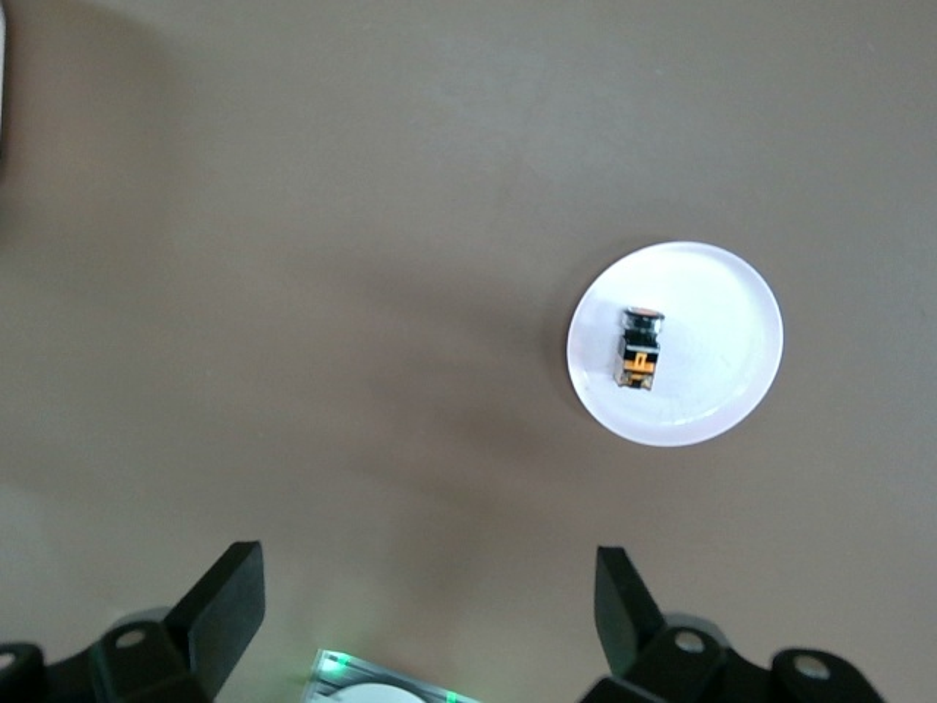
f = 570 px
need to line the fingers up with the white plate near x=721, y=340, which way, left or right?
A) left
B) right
B)
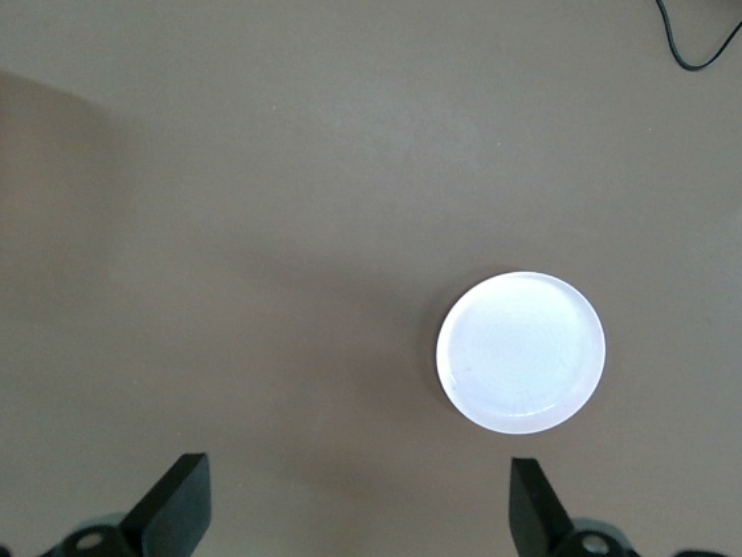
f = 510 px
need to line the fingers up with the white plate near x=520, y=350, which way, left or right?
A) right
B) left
A)
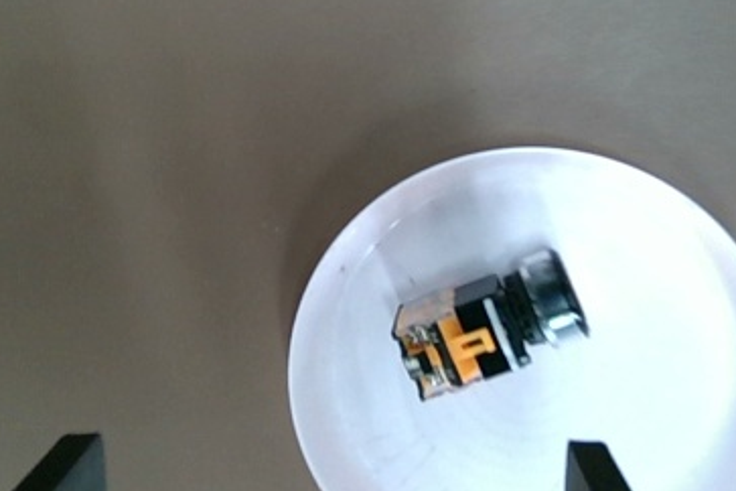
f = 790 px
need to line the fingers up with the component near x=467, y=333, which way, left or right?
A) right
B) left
A)
